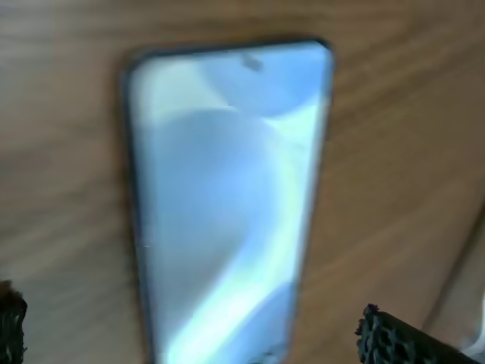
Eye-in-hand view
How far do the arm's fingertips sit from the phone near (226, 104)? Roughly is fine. 0.06 meters
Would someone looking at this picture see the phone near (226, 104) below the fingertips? no
